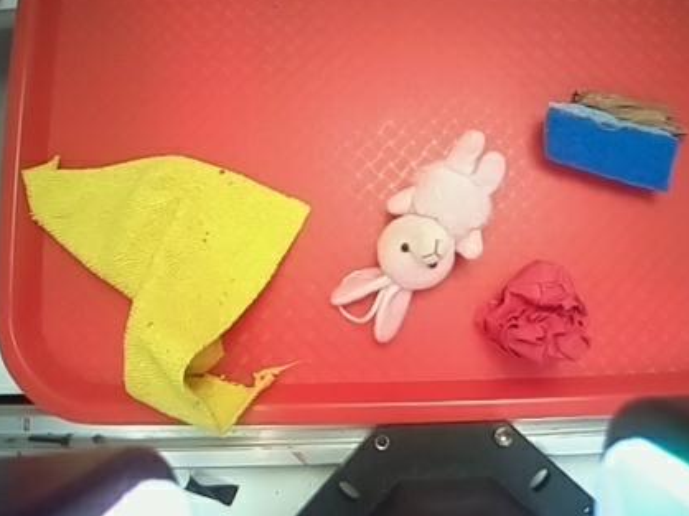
From the look of it, the red paper at 534,314 is 10.0 in from the camera.
The real-world width of the red paper at 534,314 is close to 1.9 in.
The bunny at 426,234 sits 9.9 in from the camera.
